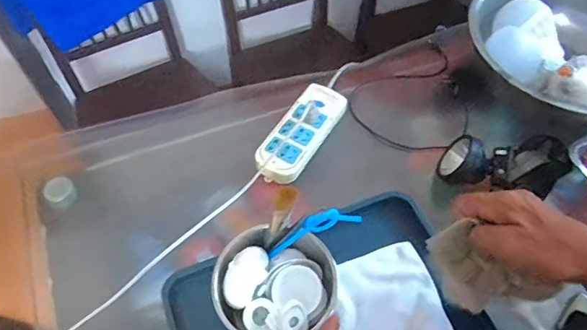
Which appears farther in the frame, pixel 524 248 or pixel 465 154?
pixel 465 154

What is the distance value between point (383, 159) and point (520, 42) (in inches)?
12.00

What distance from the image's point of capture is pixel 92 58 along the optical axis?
1438 millimetres

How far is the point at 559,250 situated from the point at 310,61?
4.364ft

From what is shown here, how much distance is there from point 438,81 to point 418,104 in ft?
0.19

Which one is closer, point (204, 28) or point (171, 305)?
point (171, 305)

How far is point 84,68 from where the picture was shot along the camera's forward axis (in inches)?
57.43

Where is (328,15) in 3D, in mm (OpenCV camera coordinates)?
(113, -479, 1486)

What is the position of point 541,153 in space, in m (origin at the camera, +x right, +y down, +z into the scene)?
(0.438, -0.020, 0.815)

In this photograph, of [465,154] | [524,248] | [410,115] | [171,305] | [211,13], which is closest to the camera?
[524,248]

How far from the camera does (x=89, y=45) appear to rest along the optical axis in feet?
4.07

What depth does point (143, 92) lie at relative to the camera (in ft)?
4.55

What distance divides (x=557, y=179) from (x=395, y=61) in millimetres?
365

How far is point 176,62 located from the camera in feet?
4.53

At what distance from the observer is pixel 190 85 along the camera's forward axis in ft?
4.66

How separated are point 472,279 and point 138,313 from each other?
1.679ft

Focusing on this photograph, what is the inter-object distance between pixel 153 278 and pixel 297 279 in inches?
11.13

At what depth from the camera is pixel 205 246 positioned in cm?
80.5

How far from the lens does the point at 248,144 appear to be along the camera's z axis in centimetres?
83.1

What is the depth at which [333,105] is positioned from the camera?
2.643 ft

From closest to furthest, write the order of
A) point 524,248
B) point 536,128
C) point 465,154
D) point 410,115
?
point 524,248 < point 465,154 < point 536,128 < point 410,115

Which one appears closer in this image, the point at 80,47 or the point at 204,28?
the point at 80,47

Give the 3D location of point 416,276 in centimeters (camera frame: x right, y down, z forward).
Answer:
(17.4, 15.7, 64.7)
